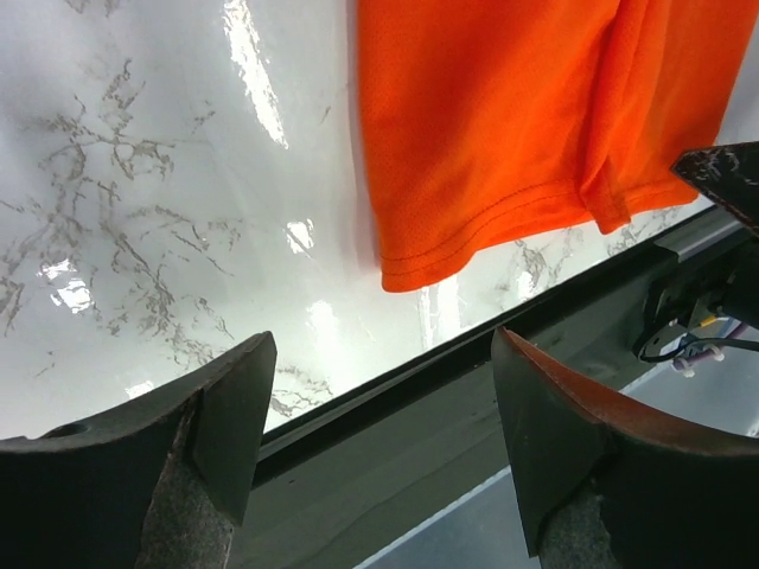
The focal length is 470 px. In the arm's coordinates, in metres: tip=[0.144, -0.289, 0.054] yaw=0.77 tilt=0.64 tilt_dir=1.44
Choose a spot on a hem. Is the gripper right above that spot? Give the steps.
Hem: at (499, 224)
Where the gripper would land: (324, 287)
Gap right in the image ≈ 0.079 m
Gap up in the image ≈ 0.014 m
Image right, in the arm's axes = (cos(yaw), sin(yaw)) = (cos(0.77), sin(0.77)) = (0.718, 0.696)
Image up, in the arm's axes = (-sin(yaw), cos(yaw)) = (-0.696, 0.718)
Move = gap right × image right + gap up × image up = 0.079 × (0.718, 0.696) + 0.014 × (-0.696, 0.718) = (0.047, 0.065) m
Goal = tip + move = (0.144, -0.289) + (0.047, 0.065) = (0.191, -0.224) m
Length of the move = √(0.047² + 0.065²) = 0.080 m
Lined up (within 0.02 m)? 0.080 ≥ 0.02, so no
